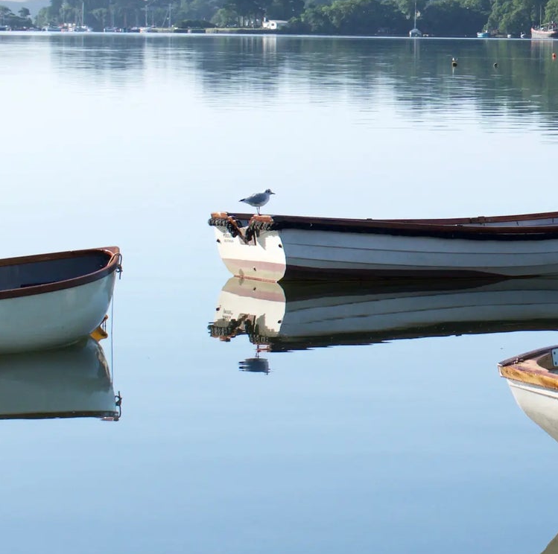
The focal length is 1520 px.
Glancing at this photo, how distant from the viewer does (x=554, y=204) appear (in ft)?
115

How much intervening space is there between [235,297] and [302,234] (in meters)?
1.49

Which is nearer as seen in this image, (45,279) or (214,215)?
(45,279)

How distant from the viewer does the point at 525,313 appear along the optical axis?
2330cm

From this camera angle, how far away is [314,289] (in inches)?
979

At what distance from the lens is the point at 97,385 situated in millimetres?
18202

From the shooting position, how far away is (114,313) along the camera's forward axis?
2241 centimetres

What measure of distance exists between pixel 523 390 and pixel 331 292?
11227 millimetres

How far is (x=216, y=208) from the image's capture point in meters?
34.2

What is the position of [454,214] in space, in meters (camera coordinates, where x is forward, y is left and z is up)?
(33.51, -3.87, 1.39)

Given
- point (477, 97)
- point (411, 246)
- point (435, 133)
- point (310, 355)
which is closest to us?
point (310, 355)

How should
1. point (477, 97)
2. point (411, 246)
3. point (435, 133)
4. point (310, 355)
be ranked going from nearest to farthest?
point (310, 355) → point (411, 246) → point (435, 133) → point (477, 97)

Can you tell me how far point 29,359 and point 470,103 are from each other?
57203 millimetres

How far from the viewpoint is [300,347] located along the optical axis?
20869 millimetres

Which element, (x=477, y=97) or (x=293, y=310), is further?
(x=477, y=97)

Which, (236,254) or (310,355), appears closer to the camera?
(310,355)

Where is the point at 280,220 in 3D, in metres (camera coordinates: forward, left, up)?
(24.28, -0.02, 0.90)

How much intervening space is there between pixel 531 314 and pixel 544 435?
7388mm

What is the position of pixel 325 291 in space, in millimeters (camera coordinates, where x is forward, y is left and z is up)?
(24672, -760, -234)

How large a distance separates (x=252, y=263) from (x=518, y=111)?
4455 cm

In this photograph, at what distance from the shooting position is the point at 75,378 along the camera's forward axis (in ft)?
60.6

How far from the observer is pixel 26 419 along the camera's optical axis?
16631 millimetres

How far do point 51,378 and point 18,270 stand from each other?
2513mm
